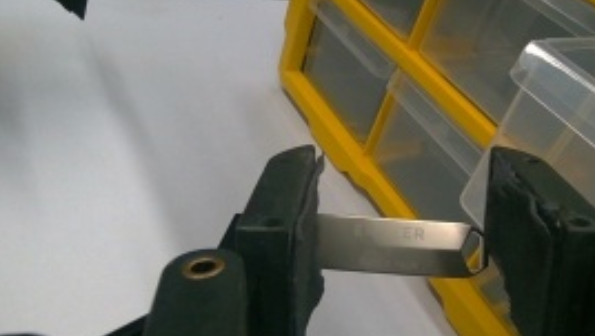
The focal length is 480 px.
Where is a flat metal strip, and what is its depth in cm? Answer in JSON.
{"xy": [396, 245], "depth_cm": 9.9}
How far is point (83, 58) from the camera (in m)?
0.401
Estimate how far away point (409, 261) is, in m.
0.098
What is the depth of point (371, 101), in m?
0.365
